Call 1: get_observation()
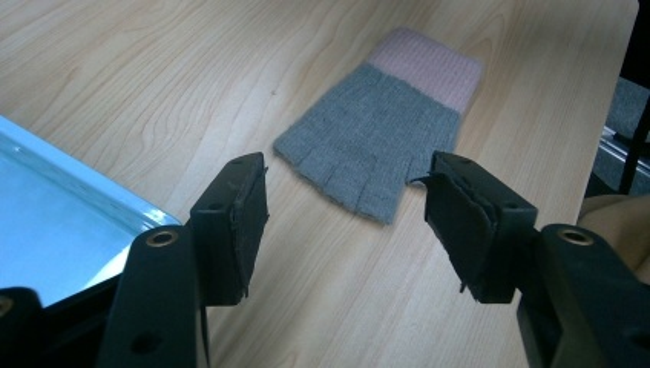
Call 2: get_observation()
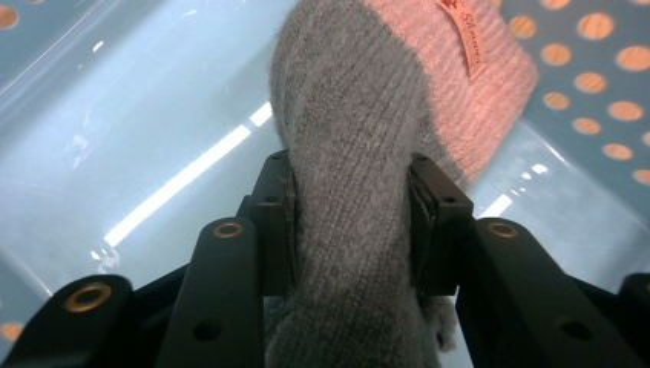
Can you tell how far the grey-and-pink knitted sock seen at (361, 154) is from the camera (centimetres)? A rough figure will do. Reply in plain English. Estimated at 9 cm.
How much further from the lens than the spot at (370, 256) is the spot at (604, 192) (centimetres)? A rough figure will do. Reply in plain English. 6 cm more distance.
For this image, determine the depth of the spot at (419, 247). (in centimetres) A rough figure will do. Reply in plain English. About 8 cm.
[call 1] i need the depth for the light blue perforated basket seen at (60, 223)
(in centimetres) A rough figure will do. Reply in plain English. Depth: 19 cm.
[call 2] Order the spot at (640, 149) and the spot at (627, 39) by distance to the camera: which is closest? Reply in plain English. Going with the spot at (627, 39).
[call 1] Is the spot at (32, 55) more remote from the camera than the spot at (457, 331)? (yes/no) Yes.
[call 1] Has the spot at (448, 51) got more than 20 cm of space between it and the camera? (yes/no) Yes.
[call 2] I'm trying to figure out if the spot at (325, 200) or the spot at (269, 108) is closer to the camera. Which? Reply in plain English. The spot at (325, 200) sits closer.
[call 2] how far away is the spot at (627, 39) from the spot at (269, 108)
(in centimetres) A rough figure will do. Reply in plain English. Close to 13 cm.
